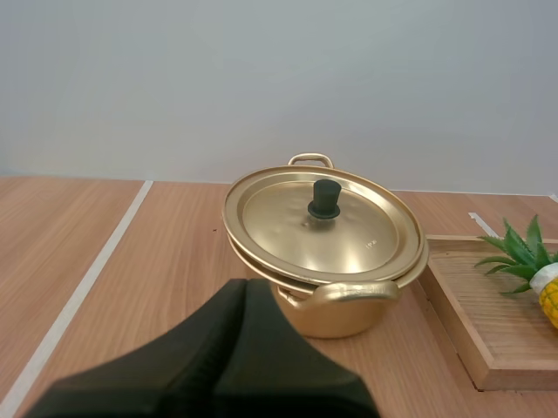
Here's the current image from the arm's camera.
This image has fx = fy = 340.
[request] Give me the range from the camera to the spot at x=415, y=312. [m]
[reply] 0.305 m
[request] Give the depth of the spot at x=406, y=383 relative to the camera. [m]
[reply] 0.244 m
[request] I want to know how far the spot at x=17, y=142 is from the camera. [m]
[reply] 0.445 m
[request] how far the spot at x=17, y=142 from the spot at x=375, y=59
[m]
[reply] 0.474 m
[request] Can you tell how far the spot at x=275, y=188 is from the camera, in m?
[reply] 0.333 m
